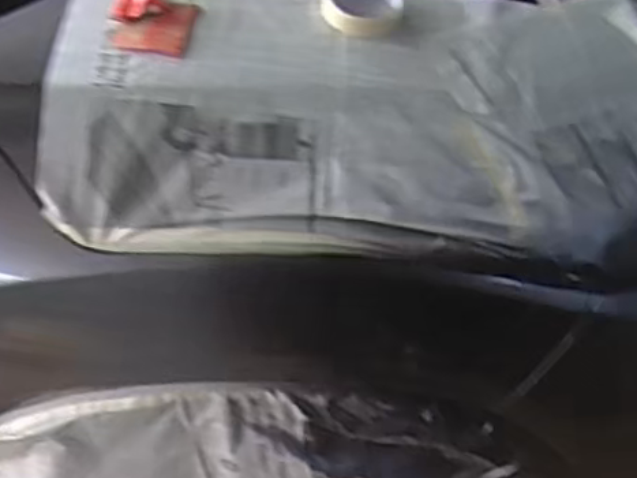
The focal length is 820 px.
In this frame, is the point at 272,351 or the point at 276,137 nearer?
the point at 276,137

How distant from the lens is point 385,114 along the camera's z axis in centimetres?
83.1

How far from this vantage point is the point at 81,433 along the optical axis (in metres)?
0.904

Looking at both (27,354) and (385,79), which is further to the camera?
(27,354)

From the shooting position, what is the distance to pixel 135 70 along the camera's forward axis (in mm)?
808

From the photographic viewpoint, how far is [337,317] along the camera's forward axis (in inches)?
40.76

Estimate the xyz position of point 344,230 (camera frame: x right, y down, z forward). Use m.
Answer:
(0.025, -0.009, 0.799)

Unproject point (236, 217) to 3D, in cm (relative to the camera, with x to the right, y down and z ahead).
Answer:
(-8.0, -2.1, 79.7)

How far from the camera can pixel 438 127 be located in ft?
2.714

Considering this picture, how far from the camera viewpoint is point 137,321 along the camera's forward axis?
104.5 centimetres

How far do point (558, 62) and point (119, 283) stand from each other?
583mm

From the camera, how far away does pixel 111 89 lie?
79.4 centimetres

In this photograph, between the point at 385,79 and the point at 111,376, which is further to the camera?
the point at 111,376

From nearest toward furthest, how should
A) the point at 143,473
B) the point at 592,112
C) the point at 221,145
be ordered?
the point at 221,145 → the point at 592,112 → the point at 143,473

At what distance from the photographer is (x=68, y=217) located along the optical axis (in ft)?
2.595

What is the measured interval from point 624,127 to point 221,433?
0.555 metres

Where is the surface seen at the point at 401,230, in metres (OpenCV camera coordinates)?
(0.081, -0.009, 0.807)

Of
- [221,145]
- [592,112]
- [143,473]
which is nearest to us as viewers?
[221,145]

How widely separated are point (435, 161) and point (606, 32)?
0.292m

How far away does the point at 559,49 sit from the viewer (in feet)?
3.014

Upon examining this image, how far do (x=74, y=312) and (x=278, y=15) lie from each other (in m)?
0.444

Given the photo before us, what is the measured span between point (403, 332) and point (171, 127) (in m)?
0.389

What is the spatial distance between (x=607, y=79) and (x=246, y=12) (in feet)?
1.331
